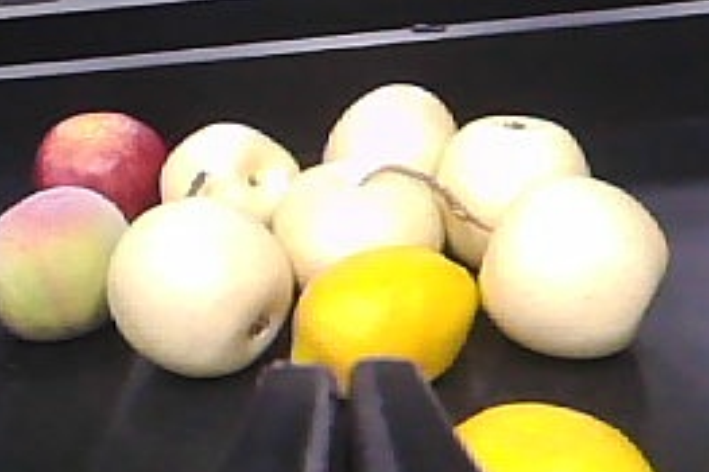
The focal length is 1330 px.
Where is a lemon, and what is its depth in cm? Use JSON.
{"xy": [394, 303], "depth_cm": 57.0}
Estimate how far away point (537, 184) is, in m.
0.613
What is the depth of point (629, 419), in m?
0.555
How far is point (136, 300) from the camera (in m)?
0.600
